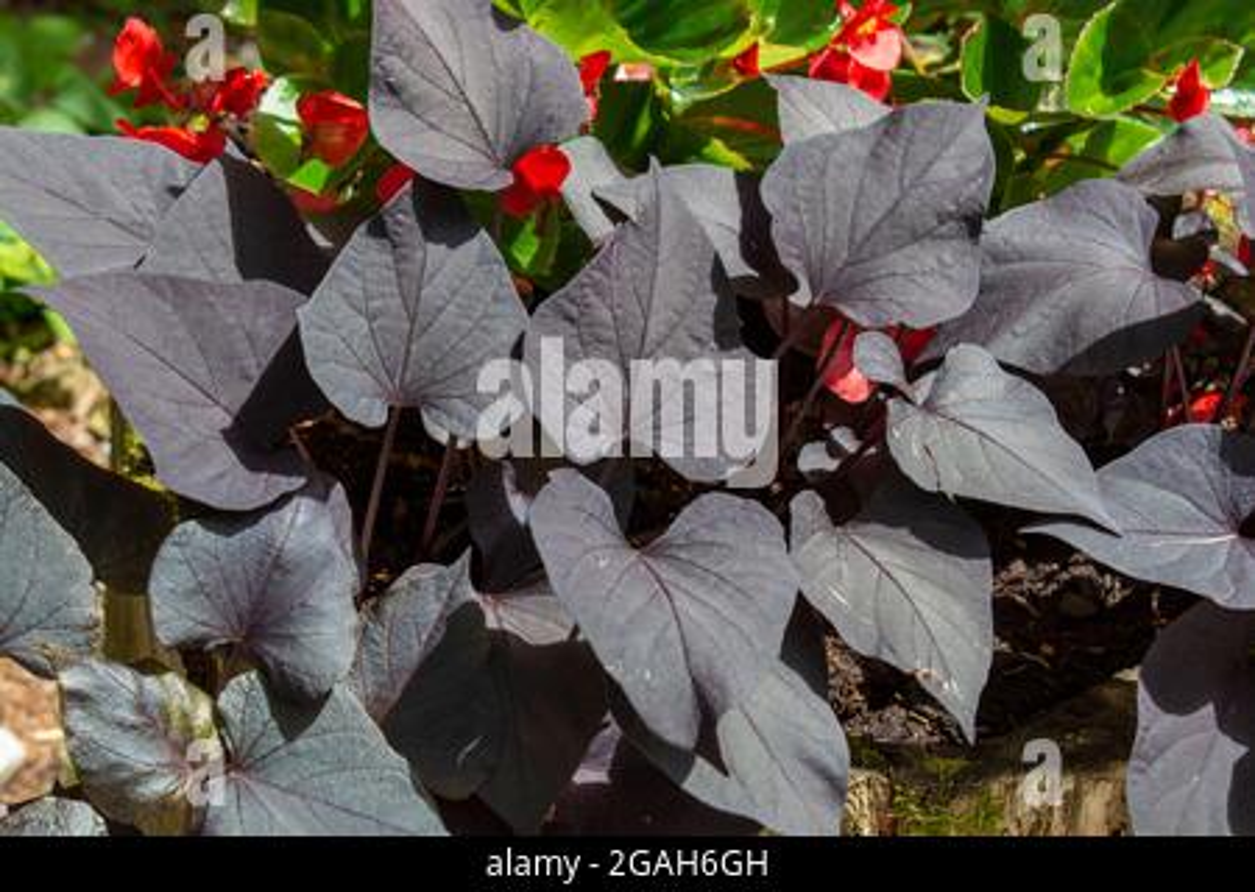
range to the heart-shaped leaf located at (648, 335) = 0.97 metres
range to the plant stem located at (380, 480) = 1.01 metres
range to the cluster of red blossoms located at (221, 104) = 1.12 metres
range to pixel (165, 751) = 0.93 metres
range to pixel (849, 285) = 1.00 metres
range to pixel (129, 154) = 1.03 metres
